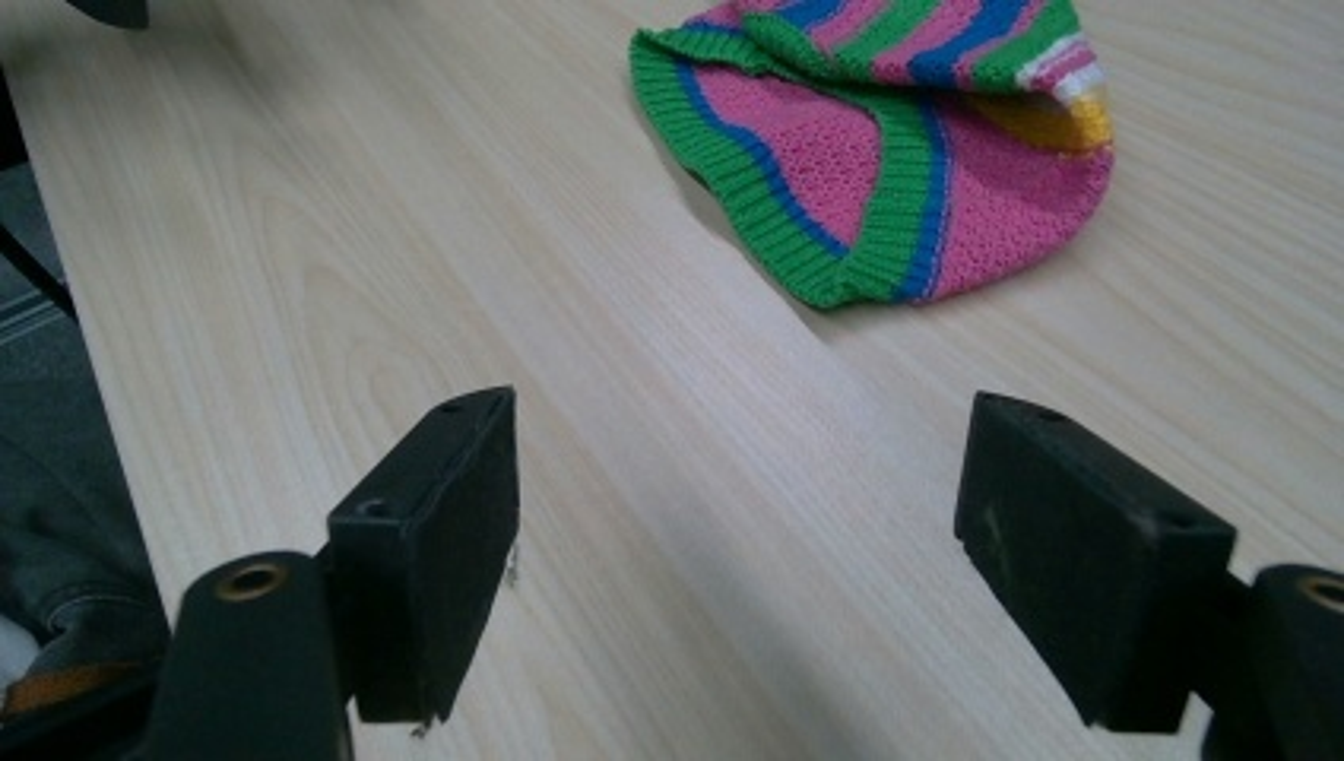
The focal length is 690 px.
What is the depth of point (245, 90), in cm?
27.6
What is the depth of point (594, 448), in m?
0.178
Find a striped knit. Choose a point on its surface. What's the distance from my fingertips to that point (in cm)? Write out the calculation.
Where the fingertips would meet: pixel (725, 433), depth ≈ 11.2 cm
Striped knit: pixel (889, 125), depth ≈ 21.4 cm
Ahead = object depth - fingertip depth = 21.4 - 11.2 = 10.2 cm
Right of the fingertips ≈ 6.0 cm
Down from the fingertips ≈ -8.9 cm
Total distance = sqrt(ahead^2 + right^2 + down^2) = sqrt(10.2^2 + 6.0^2 + (-8.9)^2) = 14.8 cm
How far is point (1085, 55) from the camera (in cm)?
19.1
